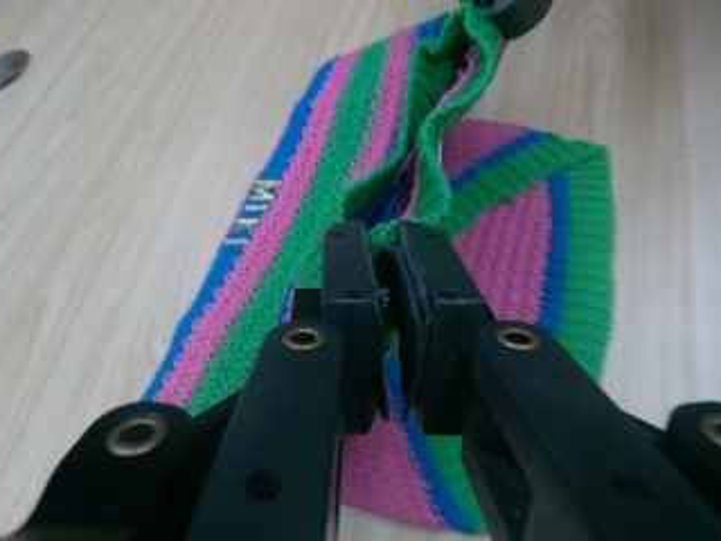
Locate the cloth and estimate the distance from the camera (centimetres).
[318, 190], 22 cm

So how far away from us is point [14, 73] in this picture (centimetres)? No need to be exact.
34 cm

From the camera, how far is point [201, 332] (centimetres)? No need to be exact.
20 cm

